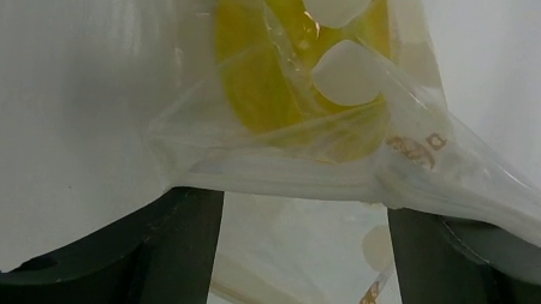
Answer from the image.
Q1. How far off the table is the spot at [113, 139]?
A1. Measured up from the table, the spot at [113, 139] is at 0.0 inches.

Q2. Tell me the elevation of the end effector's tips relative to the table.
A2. The tool tip's height over the table is 1.6 inches.

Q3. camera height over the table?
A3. The lens's height over the table is 5.9 inches.

